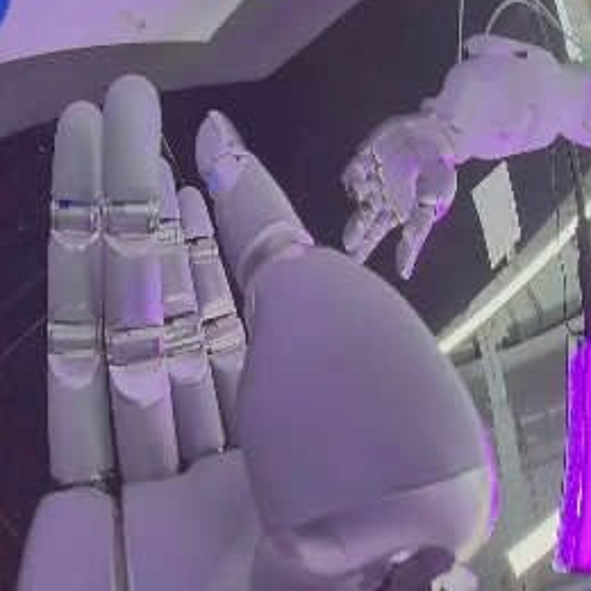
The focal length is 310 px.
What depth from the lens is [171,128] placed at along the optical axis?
0.85 metres

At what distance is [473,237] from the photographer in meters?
1.11

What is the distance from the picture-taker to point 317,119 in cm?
88.5

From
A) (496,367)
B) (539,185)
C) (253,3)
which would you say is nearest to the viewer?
(253,3)

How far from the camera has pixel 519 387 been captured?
252.1cm

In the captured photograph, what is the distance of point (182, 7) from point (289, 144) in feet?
2.35

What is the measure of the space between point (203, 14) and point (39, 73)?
0.18m

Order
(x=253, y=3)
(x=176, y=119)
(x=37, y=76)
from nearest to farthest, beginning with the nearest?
(x=37, y=76), (x=253, y=3), (x=176, y=119)

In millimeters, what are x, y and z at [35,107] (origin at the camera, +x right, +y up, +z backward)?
(-229, 128, -188)

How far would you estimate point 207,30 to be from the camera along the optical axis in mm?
308

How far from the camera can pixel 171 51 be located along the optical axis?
297 mm

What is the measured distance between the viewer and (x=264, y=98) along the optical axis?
0.86 metres

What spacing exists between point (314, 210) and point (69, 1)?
910 millimetres

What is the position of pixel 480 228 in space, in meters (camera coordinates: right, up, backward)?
(0.751, 0.204, -1.099)

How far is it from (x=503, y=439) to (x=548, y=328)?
132.9cm

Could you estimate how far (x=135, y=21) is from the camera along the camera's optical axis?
200 millimetres

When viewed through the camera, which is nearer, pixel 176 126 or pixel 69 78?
pixel 69 78

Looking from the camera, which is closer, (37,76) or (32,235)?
(37,76)

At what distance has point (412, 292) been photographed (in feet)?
3.79

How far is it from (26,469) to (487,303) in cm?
284.5

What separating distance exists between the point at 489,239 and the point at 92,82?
4.415ft

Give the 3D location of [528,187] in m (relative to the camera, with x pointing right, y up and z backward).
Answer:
(1.009, 0.349, -1.069)

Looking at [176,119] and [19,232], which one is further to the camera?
[176,119]
